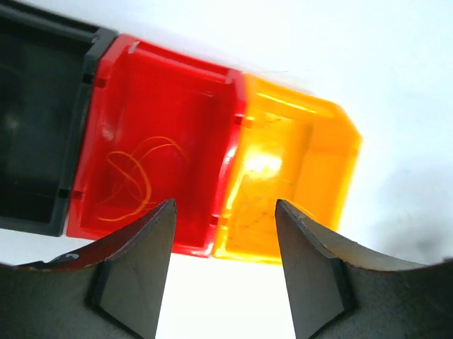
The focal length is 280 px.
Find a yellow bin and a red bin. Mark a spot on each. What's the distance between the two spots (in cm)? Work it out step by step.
Yellow bin: at (298, 151), depth ≈ 33.8 cm
Red bin: at (165, 116), depth ≈ 29.7 cm
Gap in the image plane ≈ 15.6 cm
Depth gap = 33.8 - 29.7 = 4.1 cm
Straight-line distance = √(gap in the image plane² + depth gap²) = √(15.6² + 4.1²) = 16.1 cm
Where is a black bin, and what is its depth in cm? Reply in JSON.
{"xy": [51, 52], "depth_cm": 26.5}
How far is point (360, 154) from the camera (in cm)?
36.0
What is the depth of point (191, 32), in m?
0.30
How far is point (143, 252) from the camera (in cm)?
9.3
